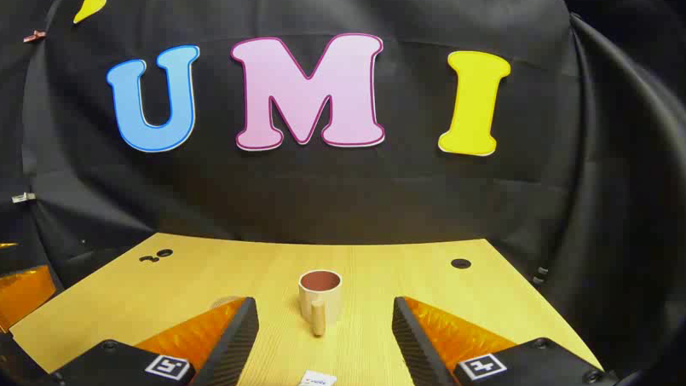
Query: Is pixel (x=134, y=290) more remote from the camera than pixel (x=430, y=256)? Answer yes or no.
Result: no
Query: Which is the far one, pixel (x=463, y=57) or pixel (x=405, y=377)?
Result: pixel (x=463, y=57)
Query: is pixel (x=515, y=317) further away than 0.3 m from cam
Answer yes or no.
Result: yes
